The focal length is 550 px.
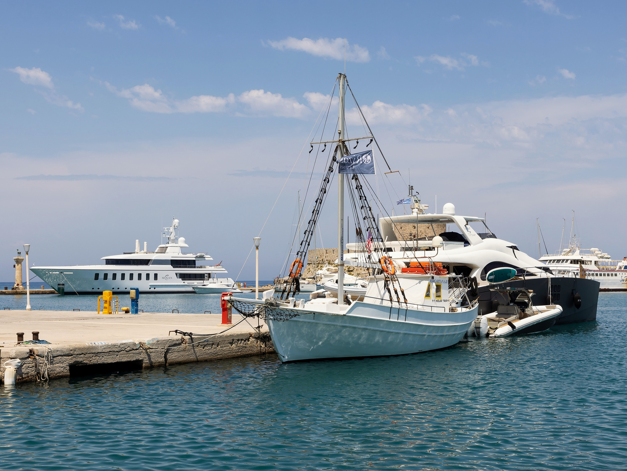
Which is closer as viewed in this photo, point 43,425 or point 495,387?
point 43,425

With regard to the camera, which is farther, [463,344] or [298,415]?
[463,344]

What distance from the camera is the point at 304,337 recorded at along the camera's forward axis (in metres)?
17.3

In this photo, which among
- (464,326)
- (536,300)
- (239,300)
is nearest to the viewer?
(239,300)

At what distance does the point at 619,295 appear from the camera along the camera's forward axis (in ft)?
257

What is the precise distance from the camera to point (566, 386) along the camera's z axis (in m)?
15.2

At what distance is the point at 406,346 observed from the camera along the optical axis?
64.4 feet

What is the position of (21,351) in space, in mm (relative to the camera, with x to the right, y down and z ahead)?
(-7419, 2945, 13912)

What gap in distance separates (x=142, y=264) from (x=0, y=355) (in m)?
61.6

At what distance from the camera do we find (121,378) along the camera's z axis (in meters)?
15.1

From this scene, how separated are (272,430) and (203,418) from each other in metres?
1.66

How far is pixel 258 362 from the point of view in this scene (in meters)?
18.4

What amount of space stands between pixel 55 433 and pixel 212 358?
7.94m

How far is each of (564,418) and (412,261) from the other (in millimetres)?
15048

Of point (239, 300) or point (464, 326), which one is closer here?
point (239, 300)

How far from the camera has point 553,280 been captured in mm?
31724

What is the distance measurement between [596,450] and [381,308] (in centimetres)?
898

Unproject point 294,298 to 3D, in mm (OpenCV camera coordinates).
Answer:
(-670, 2233, 19331)

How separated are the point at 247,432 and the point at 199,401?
8.57ft

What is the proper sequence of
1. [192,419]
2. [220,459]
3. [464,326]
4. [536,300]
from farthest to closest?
[536,300] → [464,326] → [192,419] → [220,459]

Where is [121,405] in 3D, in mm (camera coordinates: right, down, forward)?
(-4315, 3828, 12290)

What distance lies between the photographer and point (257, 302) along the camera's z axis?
17.2 meters

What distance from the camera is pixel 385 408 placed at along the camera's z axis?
1256 cm
